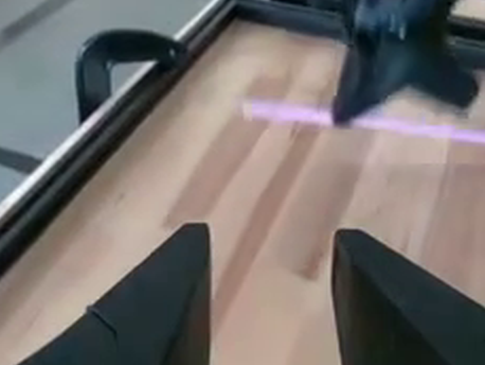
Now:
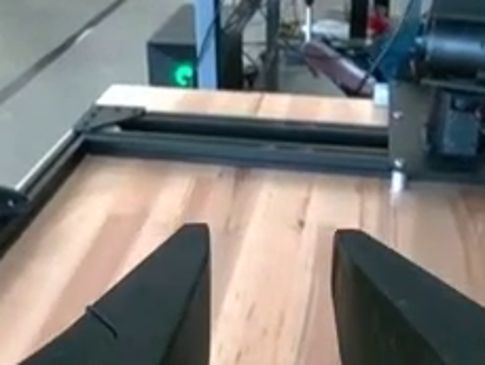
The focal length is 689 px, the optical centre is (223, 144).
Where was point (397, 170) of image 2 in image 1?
out of view
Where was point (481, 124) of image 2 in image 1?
out of view
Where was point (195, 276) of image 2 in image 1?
on the gripper
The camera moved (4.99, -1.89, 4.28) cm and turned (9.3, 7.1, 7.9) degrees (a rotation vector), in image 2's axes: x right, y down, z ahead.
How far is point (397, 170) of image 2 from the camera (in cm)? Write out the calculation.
Match in image 1: out of view, so can't triangulate
Depth ≈ 62.8 cm
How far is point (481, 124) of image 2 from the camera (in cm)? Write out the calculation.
Match in image 1: out of view, so can't triangulate
Depth ≈ 61.5 cm
